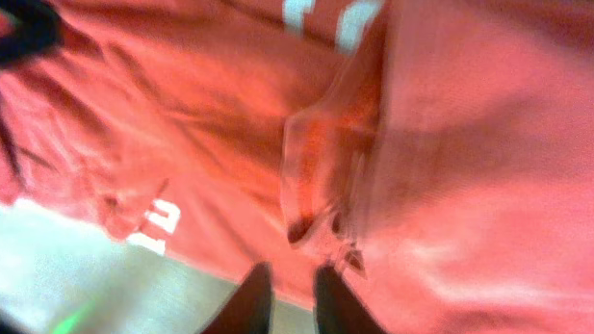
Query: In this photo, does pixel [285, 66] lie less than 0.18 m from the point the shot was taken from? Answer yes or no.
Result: yes
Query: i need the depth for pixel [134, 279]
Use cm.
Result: 23.9 cm
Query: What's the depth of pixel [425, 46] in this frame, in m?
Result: 0.102 m
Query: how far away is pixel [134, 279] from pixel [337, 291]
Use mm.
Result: 220 mm
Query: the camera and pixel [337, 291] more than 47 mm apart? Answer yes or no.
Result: yes
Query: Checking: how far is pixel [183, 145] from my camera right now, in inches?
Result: 5.9 in
